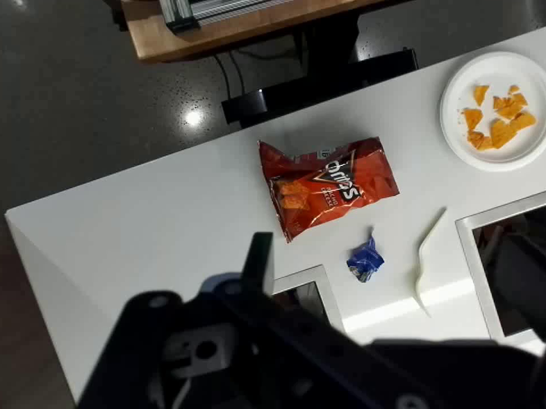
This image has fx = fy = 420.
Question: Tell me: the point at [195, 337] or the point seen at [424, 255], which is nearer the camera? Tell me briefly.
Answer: The point at [195, 337], by the look of it.

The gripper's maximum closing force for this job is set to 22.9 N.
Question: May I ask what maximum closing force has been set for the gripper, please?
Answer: The maximum closing force is set to 22.9 N.

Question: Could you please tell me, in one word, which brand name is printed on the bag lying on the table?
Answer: Doritos

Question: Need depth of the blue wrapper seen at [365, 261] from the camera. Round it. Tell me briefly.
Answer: Approximately 54 centimeters.

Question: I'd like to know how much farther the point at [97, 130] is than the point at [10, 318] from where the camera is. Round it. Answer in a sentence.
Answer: It's 95 centimeters farther away.

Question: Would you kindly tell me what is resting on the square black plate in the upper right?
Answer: The plate is round and white; it holds orange chip pieces.

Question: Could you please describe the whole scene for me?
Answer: A white table seen from above holds a snack bag, a small crumpled wrapper, a thin pale utensil and a plate with broken chips. There are also pale-framed openings or trays with dark interiors, and dark gripper parts block the lower part of the view. Behind the table are a shiny dark floor and part of a wooden surface.

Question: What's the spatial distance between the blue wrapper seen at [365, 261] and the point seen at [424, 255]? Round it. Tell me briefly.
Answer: 8 centimeters

